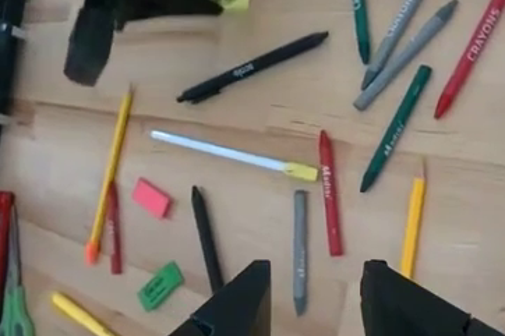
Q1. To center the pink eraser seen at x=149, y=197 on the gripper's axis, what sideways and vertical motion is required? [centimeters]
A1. 12.6 to the left, then 8.3 down

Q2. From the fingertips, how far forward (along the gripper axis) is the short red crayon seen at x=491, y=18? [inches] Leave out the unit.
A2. 7.5

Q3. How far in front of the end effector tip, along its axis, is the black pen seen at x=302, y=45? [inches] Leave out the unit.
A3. 10.0

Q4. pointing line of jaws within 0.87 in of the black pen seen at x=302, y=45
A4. No

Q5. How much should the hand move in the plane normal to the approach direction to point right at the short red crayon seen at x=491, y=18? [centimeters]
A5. 11.5 to the right, then 6.4 up

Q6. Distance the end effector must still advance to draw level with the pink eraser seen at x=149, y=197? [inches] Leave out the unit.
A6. 11.2

